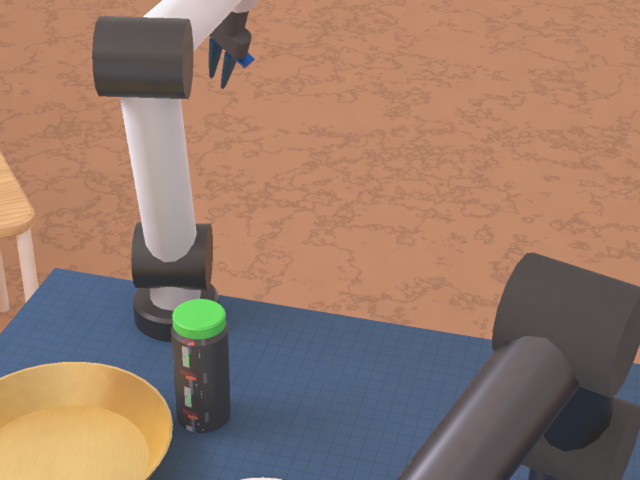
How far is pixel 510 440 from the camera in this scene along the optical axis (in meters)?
0.813

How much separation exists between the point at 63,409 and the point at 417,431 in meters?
0.398

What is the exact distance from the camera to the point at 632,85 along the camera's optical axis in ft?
12.513

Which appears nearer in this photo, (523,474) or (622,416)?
(622,416)

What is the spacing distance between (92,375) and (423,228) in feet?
5.960

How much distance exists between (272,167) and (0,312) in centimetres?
95.3

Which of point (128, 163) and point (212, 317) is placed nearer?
point (212, 317)

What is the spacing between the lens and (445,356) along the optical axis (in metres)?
1.377

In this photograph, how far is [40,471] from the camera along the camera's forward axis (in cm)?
119.1

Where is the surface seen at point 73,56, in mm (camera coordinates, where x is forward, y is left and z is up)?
(3931, 855, 637)

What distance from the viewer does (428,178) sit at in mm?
3239

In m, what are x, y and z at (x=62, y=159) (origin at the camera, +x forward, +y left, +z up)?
(3.293, 0.749, 0.234)

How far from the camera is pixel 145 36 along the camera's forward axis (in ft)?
3.612

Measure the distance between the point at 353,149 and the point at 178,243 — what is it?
6.877 ft

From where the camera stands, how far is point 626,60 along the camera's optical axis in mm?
3994

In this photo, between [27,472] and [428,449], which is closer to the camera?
[428,449]

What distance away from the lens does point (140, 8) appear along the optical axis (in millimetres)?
4332
